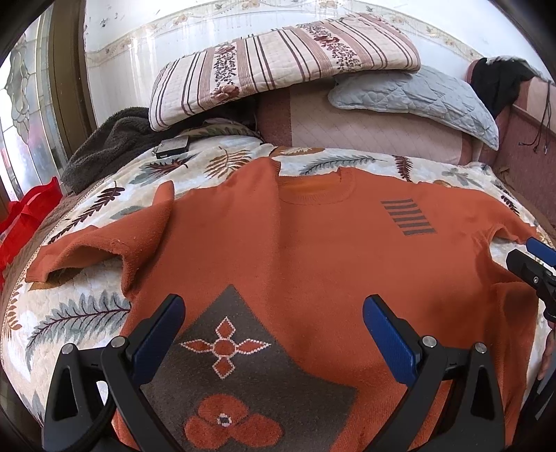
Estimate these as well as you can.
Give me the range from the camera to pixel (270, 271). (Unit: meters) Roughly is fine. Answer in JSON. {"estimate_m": 0.20}
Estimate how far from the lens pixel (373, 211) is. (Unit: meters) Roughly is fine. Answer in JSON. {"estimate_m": 0.29}
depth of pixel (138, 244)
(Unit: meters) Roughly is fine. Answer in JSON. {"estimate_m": 0.17}
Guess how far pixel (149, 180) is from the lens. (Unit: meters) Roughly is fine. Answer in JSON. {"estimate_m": 0.40}
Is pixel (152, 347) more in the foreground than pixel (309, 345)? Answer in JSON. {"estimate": true}
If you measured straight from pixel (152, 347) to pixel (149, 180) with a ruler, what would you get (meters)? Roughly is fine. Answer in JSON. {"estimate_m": 0.42}
